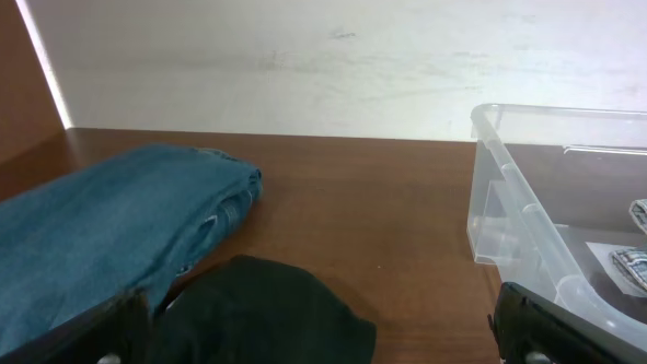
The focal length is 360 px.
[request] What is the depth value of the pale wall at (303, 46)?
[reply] about 55.8 centimeters
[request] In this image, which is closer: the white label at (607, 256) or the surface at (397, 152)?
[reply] the white label at (607, 256)
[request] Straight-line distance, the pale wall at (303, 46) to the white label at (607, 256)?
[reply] about 47.5 centimeters
